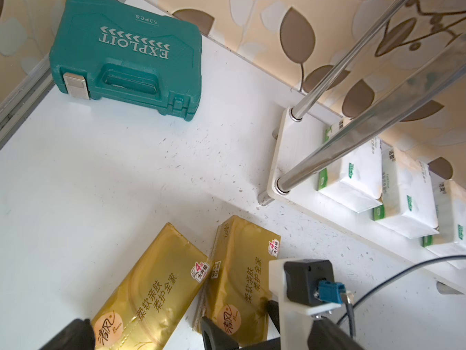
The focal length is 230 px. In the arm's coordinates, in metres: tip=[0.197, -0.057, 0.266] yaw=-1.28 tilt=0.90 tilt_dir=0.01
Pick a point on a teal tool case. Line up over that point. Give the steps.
Teal tool case: pixel (124, 53)
Where the gripper would land: (149, 311)
Offset right in the image ≈ -0.069 m
Offset up in the image ≈ 0.375 m
Image right, in the arm's axes = (cos(yaw), sin(yaw)) = (cos(-1.28), sin(-1.28)) = (0.287, -0.958)
Image up, in the arm's axes = (-sin(yaw), cos(yaw)) = (0.958, 0.287)
Move = offset right × image right + offset up × image up = -0.069 × (0.287, -0.958) + 0.375 × (0.958, 0.287) = (0.339, 0.174) m
Goal = tip + move = (0.197, -0.057) + (0.339, 0.174) = (0.536, 0.117) m
Distance to move = √(0.339² + 0.174²) = 0.381 m
Lined up before the move (within 0.02 m)? 0.381 ≥ 0.02, so no
